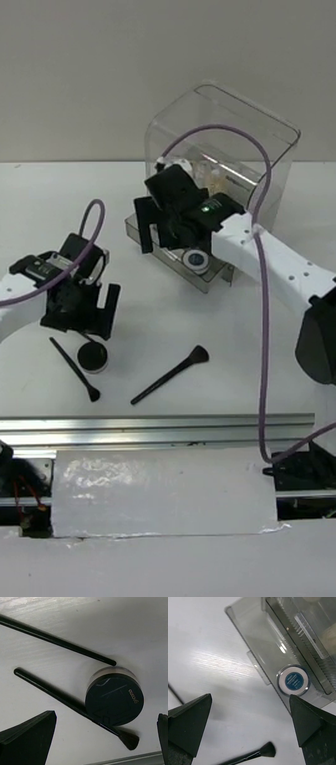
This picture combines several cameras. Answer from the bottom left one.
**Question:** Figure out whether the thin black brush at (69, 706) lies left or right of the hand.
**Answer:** left

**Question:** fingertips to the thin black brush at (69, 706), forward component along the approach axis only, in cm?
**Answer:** 4.9 cm

